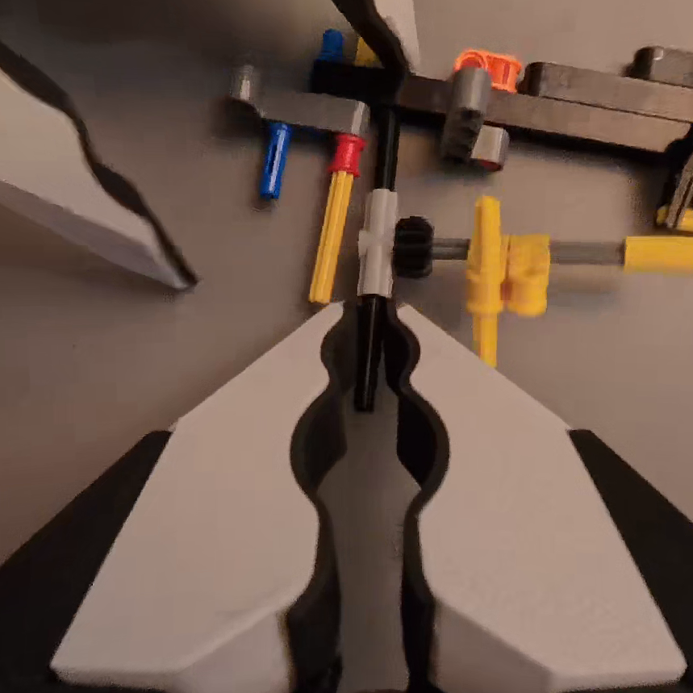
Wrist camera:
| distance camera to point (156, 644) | 2.6 inches |
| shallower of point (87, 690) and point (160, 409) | point (87, 690) |
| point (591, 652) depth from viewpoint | 2.5 inches |
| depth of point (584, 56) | 6.1 inches |
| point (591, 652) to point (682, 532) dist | 0.9 inches |
